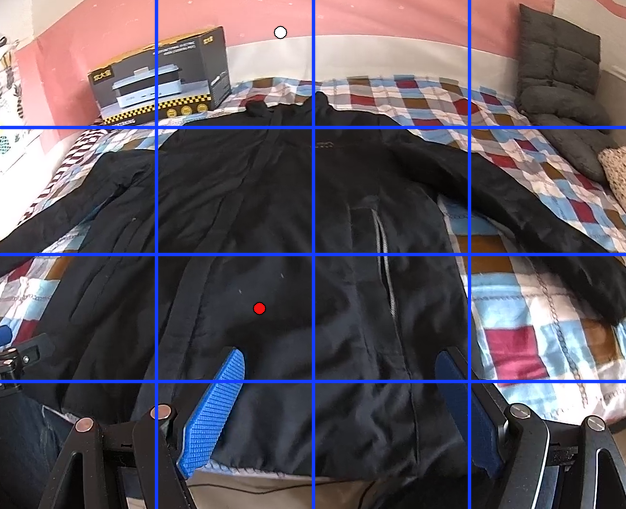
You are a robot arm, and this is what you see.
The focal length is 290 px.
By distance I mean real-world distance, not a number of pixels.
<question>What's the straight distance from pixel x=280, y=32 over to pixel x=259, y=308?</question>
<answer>The Euclidean distance from pixel x=280, y=32 to pixel x=259, y=308 measures 89.9 cm.</answer>
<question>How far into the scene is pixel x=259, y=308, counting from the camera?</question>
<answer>The depth of pixel x=259, y=308 is 25.1 cm.</answer>
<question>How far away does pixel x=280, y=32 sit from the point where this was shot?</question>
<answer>The distance from the camera to pixel x=280, y=32 is 73.5 cm.</answer>
